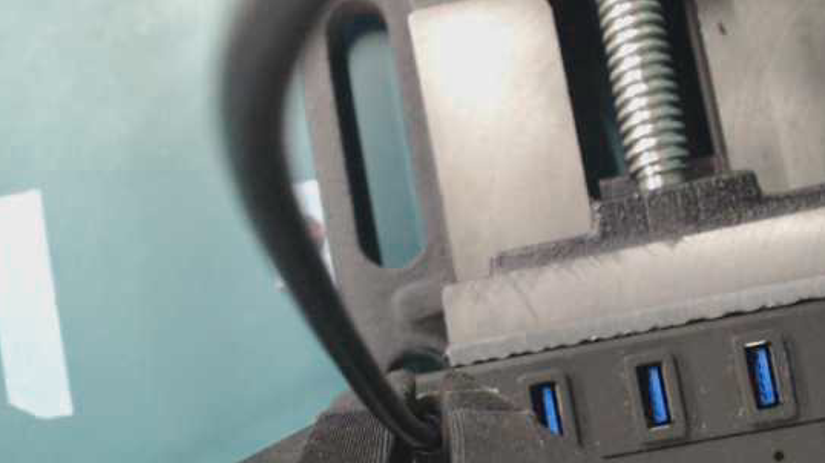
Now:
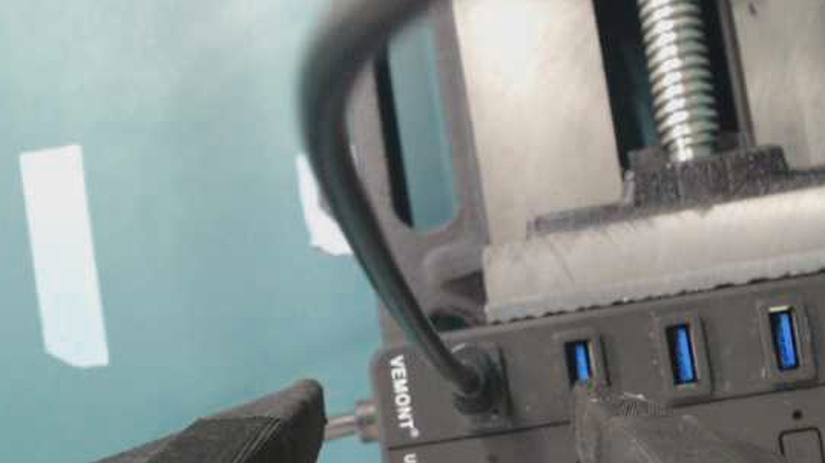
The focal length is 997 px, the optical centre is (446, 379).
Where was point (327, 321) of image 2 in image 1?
[295, 364]
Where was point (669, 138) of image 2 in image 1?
[637, 166]
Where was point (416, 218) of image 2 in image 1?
[384, 255]
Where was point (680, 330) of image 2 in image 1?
[652, 369]
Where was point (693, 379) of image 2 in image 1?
[667, 420]
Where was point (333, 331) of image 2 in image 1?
[302, 375]
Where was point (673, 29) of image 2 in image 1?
[637, 53]
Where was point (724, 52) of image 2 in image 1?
[696, 74]
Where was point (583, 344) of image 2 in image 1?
[550, 386]
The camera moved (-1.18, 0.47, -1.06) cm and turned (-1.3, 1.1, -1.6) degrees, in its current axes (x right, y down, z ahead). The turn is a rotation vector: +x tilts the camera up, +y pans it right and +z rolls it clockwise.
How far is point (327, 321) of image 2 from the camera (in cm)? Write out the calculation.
Match in image 1: (295, 364)
Lens distortion: small
Without the rotation = (295, 364) rotated by (1.3, -1.1, 1.6) degrees = (276, 337)
Shift in x = 276 - 327 = -51 px
Pixels from centre = 276 - 446 = -170 px
Depth = (focal length * move right - pixels from centre * move ahead) / shift = (997 * (-1.18) - (-170) * (-1.06)) / (-51) = (-1176.46 - 180.2) / (-51) = -1356.66 / (-51) = 26.6 cm
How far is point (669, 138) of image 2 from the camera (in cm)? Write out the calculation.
Match in image 1: (637, 166)
Lens distortion: small
Without the rotation = (637, 166) rotated by (1.3, -1.1, 1.6) degrees = (624, 148)
Shift in x = 624 - 669 = -45 px
Pixels from centre = 624 - 446 = 178 px
Depth = (focal length * move right - pixels from centre * move ahead) / shift = (997 * (-1.18) - 178 * (-1.06)) / (-45) = (-1176.46 - (-188.68)) / (-45) = -987.78 / (-45) = 22.0 cm
